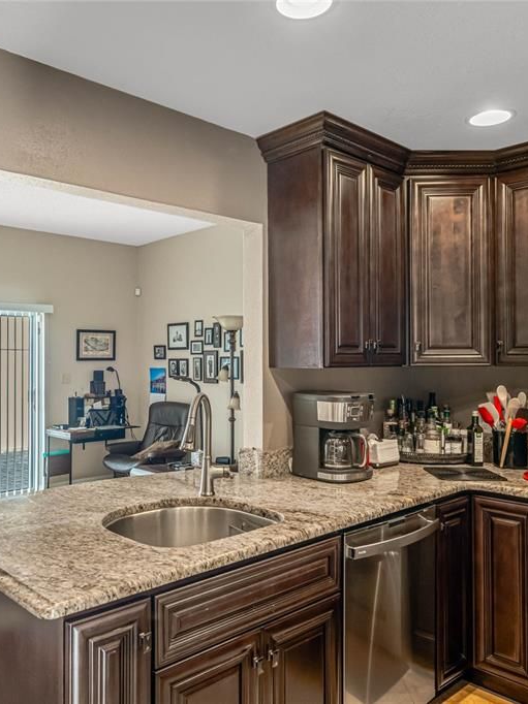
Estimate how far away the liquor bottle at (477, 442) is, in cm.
305.3
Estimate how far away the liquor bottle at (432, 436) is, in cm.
310.5
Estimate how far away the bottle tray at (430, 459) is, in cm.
307.0
